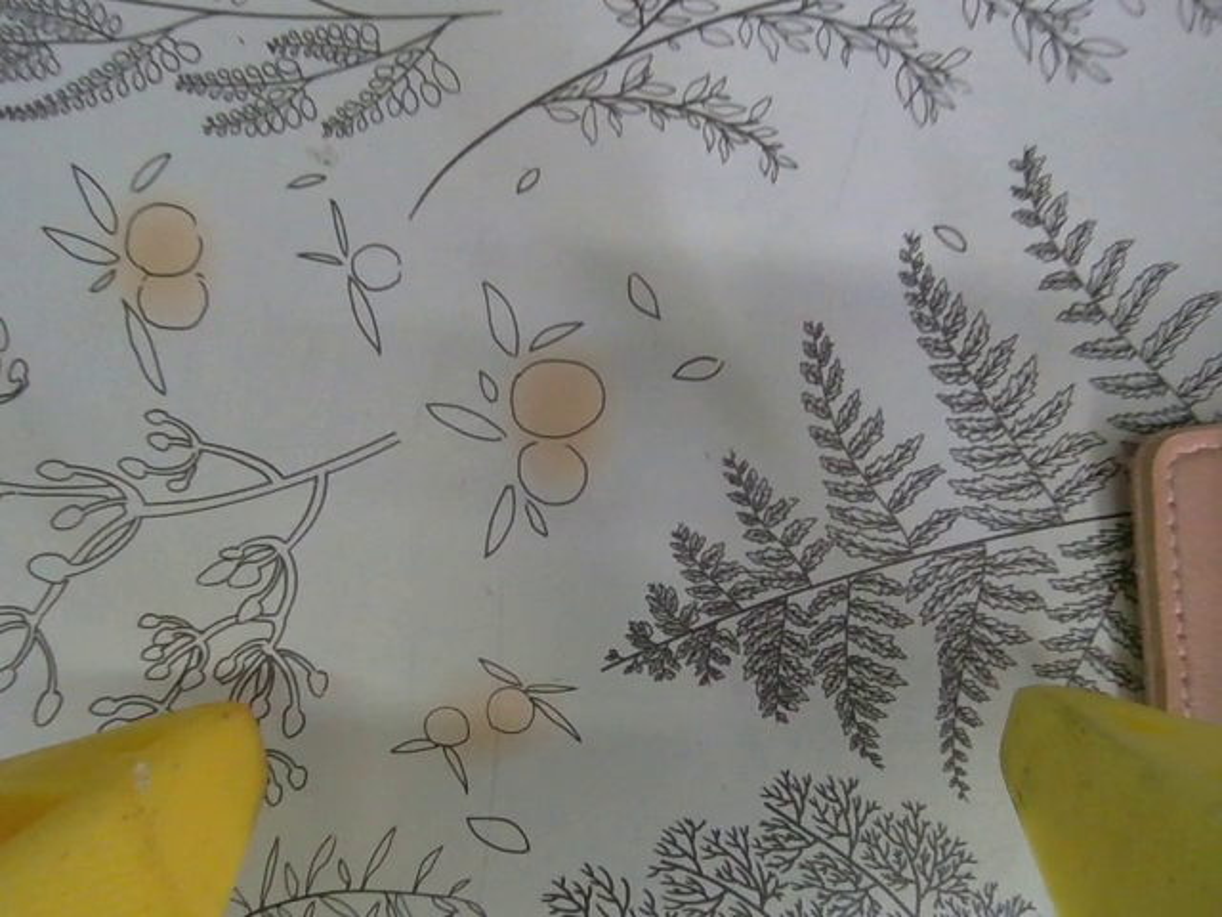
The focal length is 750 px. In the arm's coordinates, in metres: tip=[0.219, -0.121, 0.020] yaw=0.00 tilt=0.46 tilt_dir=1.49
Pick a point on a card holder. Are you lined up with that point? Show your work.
Card holder: at (1177, 467)
Spot straight below the gripper: (628, 708)
Error right in the picture: about 0.075 m
Error up in the picture: about 0.032 m
Picture right, in the arm's axes = (cos(yaw), sin(yaw)) = (cos(0.00), sin(0.00)) = (1.000, 0.000)
Picture up, in the arm's axes = (-sin(yaw), cos(yaw)) = (0.000, 1.000)
Move = error right * picture right + error up * picture up = 0.075 * (1.000, 0.000) + 0.032 * (0.000, 1.000) = (0.075, 0.032) m
Goal = tip + move = (0.219, -0.121) + (0.075, 0.032) = (0.294, -0.089) m
Distance to move = sqrt(0.075^2 + 0.032^2) = 0.082 m
Lined up (within 0.02 m)? 0.082 >= 0.02, so no
